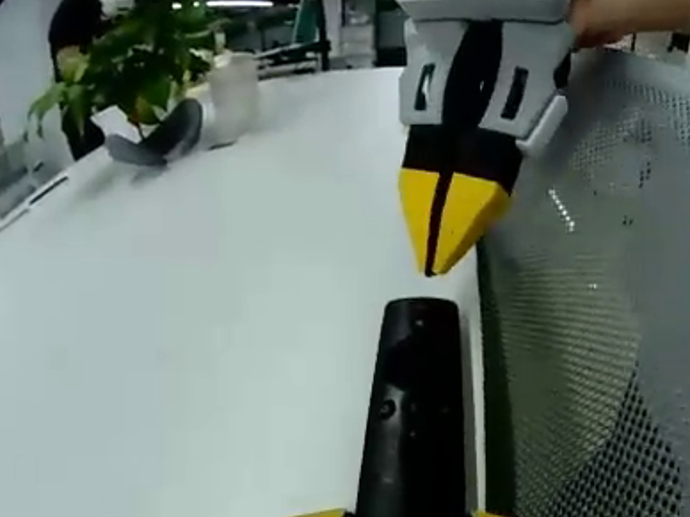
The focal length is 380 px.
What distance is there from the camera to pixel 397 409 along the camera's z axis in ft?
0.41

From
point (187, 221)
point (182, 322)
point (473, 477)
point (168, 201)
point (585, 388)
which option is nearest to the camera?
point (473, 477)

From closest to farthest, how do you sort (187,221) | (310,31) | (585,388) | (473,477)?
1. (473,477)
2. (585,388)
3. (187,221)
4. (310,31)

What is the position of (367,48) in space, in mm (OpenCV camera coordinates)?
(202, -3546, 5614)

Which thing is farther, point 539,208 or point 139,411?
point 539,208

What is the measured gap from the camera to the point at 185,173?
485 mm

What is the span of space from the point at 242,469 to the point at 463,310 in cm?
13.9

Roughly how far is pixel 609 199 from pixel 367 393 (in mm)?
173

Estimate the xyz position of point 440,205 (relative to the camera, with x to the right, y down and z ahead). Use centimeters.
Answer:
(4.2, -2.5, 16.5)

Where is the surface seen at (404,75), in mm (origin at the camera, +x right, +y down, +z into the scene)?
(25, -93, 172)

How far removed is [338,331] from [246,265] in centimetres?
10.1

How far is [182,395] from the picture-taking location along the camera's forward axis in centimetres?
17.4

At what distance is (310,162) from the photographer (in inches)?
16.86

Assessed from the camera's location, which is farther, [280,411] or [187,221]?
[187,221]

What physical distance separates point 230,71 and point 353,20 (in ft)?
20.46

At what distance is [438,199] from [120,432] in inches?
7.79

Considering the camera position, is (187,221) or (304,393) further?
(187,221)

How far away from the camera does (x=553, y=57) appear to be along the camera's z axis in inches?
4.93

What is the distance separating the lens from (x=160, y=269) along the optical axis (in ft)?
0.92

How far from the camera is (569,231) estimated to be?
19.8cm

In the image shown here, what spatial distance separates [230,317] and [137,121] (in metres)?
0.52

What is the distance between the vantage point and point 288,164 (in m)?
0.43

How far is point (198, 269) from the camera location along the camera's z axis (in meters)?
0.27
